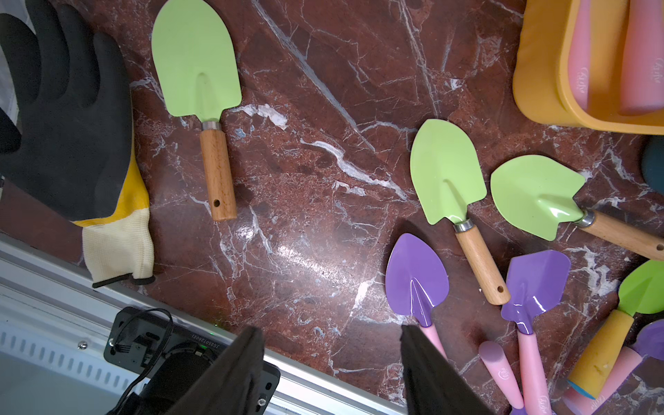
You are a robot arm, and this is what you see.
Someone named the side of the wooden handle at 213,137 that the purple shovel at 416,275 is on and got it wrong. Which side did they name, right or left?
Left
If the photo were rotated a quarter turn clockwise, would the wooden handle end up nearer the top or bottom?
Top
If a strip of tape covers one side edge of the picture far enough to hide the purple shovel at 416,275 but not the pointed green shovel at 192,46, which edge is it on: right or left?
Right
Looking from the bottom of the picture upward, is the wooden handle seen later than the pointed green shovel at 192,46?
No
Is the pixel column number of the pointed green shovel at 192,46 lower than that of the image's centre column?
Yes
